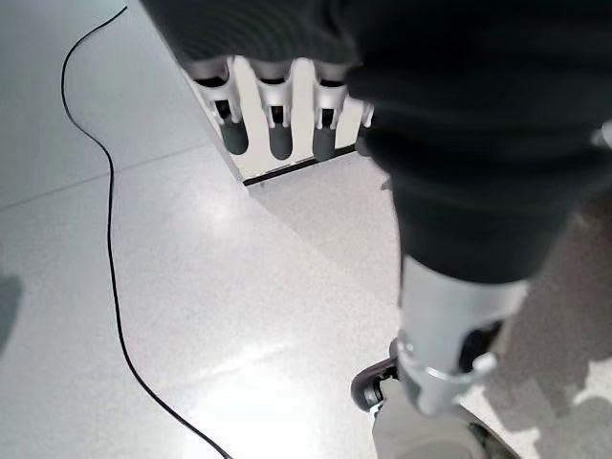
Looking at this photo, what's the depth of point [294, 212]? roughly 64.9 centimetres
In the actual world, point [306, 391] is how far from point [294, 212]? roughly 36.1 centimetres
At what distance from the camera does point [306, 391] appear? roughly 53.0 centimetres
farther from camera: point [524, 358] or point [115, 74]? point [115, 74]
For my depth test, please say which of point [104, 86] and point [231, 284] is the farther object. point [104, 86]
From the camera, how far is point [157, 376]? roughly 57.1 centimetres
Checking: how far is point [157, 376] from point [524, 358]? roughly 66.7 centimetres
